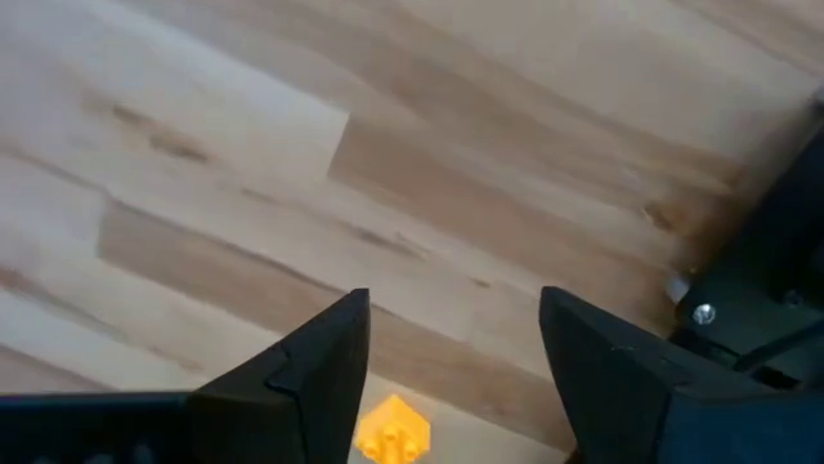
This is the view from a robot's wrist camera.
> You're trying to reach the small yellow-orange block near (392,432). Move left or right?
left
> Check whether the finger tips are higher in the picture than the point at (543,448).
yes
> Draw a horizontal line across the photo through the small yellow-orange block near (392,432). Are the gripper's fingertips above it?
yes
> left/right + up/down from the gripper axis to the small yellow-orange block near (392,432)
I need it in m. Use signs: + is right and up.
[-0.027, -0.136]
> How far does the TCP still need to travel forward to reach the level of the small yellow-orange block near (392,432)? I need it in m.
0.088
